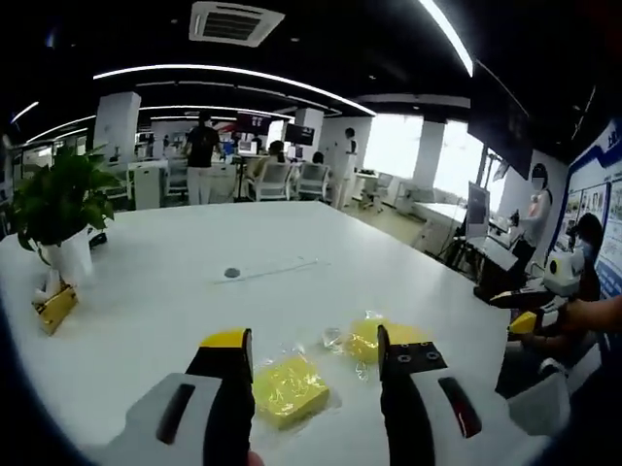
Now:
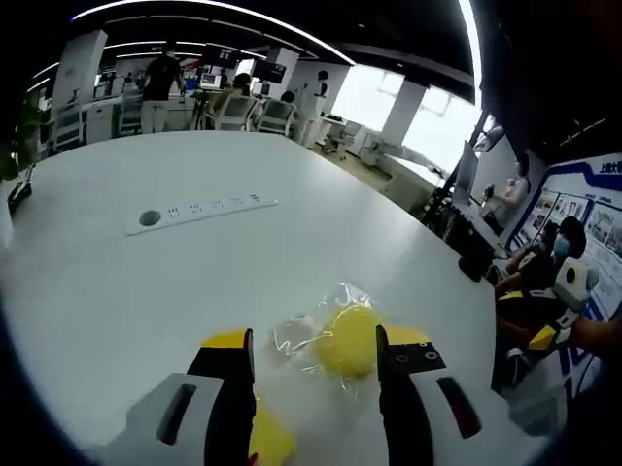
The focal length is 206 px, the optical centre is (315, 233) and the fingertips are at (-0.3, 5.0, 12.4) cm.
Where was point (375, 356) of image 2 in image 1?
[377, 357]
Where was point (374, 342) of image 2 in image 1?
[377, 343]
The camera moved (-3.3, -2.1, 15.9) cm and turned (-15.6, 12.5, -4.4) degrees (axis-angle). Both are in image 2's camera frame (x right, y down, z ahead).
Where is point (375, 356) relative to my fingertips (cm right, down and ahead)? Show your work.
In image 1: (377, 357)
Lens distortion: too large to triangulate
Estimated depth ≈ 17.4 cm
Right of the camera ≈ 6.1 cm
Down from the camera ≈ 12.5 cm
From the fingertips = (right, down, depth) - fingertips = (6.1, 12.5, 17.4) - (-0.3, 5.0, 12.4) = (6.4, 7.5, 5.0) cm
Would the fingertips close on that exact spot? no
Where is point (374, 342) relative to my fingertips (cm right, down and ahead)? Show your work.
In image 1: (377, 343)
Lens distortion: too large to triangulate
Estimated depth ≈ 18.6 cm
Right of the camera ≈ 6.2 cm
Down from the camera ≈ 11.3 cm
From the fingertips = (right, down, depth) - fingertips = (6.2, 11.3, 18.6) - (-0.3, 5.0, 12.4) = (6.5, 6.3, 6.2) cm
Would the fingertips close on that exact spot? no
